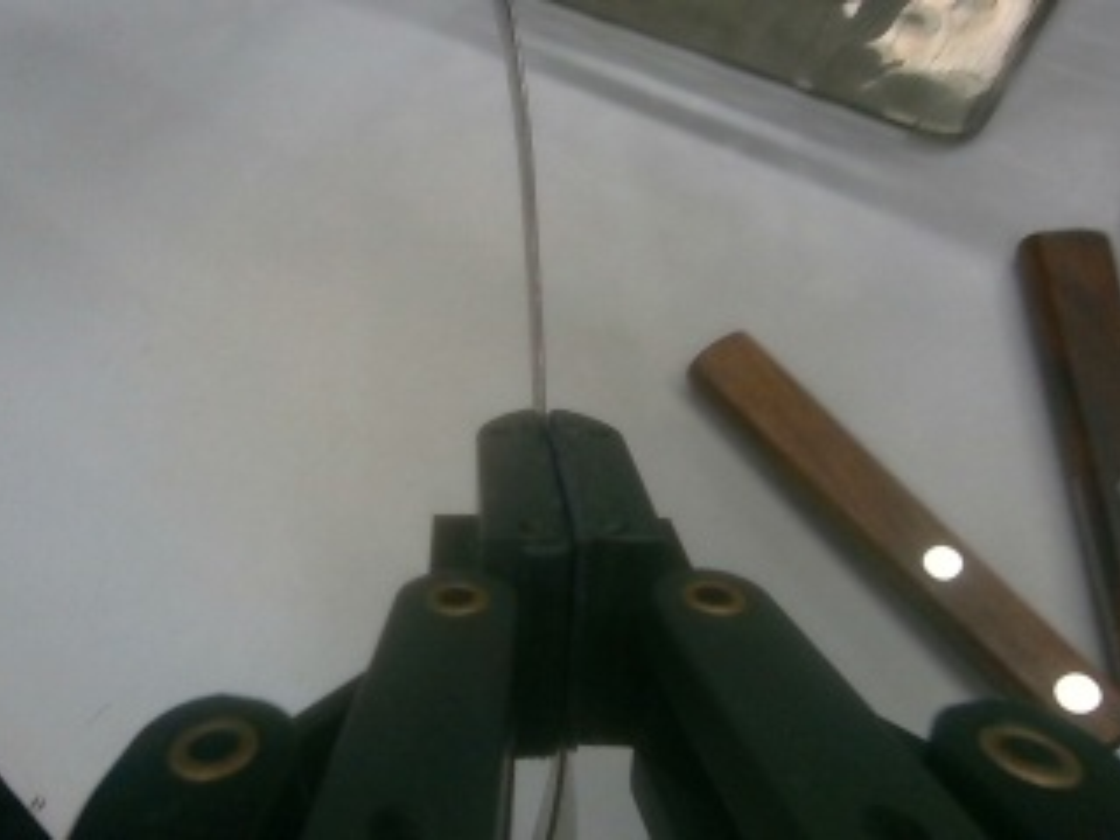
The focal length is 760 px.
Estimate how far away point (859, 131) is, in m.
0.195
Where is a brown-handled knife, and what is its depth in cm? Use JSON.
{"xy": [964, 596], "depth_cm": 13.5}
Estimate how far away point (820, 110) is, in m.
0.199
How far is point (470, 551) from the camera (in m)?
0.086
